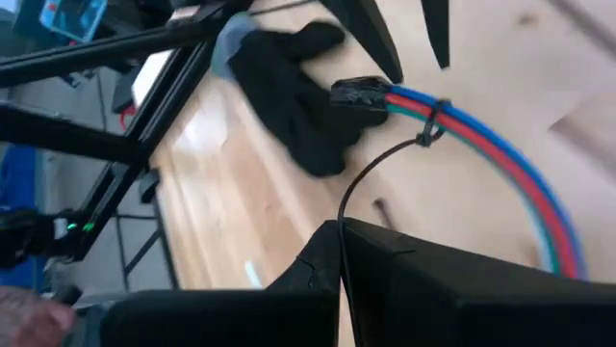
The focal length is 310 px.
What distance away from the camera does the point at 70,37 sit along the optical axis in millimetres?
1802

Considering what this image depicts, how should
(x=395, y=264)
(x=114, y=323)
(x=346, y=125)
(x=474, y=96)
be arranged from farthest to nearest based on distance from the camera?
1. (x=346, y=125)
2. (x=474, y=96)
3. (x=395, y=264)
4. (x=114, y=323)

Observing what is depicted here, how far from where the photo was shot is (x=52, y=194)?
2966mm

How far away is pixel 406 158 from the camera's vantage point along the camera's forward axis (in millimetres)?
220

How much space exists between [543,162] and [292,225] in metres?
0.185

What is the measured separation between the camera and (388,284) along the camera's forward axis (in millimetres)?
64

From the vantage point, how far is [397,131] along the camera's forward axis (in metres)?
0.229

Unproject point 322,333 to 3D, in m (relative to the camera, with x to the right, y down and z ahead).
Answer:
(0.002, 0.018, 0.036)

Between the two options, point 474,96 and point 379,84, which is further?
point 474,96

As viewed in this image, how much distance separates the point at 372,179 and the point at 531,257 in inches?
4.22

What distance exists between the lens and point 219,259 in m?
0.332

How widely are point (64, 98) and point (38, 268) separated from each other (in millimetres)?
1569

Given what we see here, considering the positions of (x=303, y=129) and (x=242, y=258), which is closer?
(x=303, y=129)

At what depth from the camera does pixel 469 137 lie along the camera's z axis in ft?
0.478

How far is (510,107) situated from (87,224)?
0.645 meters

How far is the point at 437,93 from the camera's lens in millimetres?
215

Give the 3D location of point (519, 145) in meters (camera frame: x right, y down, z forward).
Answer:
(0.121, -0.018, 0.178)

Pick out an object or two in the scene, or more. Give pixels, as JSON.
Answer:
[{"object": "cables", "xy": [500, 145]}]
